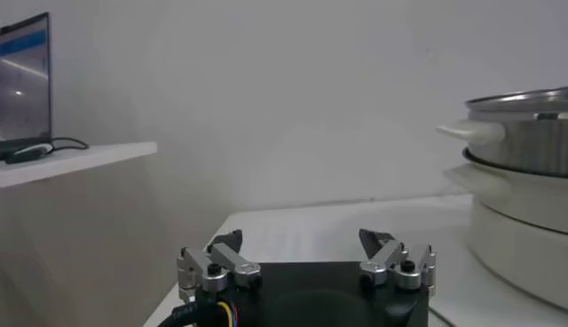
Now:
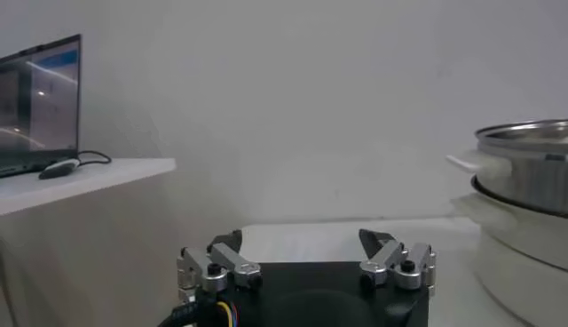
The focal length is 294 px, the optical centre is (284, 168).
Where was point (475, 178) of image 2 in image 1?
[466, 150]
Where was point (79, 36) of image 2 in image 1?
[47, 15]
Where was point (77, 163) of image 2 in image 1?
[50, 147]
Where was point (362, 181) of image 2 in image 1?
[351, 163]
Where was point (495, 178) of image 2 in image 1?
[488, 143]
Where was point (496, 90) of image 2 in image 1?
[482, 66]
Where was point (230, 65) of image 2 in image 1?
[212, 47]
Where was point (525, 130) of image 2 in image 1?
[516, 101]
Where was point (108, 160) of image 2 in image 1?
[85, 146]
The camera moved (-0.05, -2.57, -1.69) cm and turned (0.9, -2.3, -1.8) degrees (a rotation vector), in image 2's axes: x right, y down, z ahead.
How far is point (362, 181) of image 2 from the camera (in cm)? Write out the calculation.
Match in image 1: (351, 163)
Lens distortion: small
Without the rotation = (351, 163) rotated by (-0.9, 2.3, 1.8) degrees = (364, 170)
Disparity in y = 170 - 181 = -11 px
Pixels from centre = 170 - 168 = 2 px
Depth = (focal length × move down - pixels from centre × move ahead) / disparity = (294 × (-2.57) - 2 × (-1.69)) / (-11) = (-755.58 - (-3.38)) / (-11) = -752.2 / (-11) = 68.4 cm
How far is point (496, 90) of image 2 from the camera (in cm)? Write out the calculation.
Match in image 1: (482, 66)
Lens distortion: small
Without the rotation = (482, 66) rotated by (-0.9, 2.3, 1.8) degrees = (502, 75)
Disparity in y = 75 - 90 = -15 px
Pixels from centre = 75 - 168 = -93 px
Depth = (focal length × move down - pixels from centre × move ahead) / disparity = (294 × (-2.57) - (-93) × (-1.69)) / (-15) = (-755.58 - 157.17) / (-15) = -912.75 / (-15) = 60.9 cm
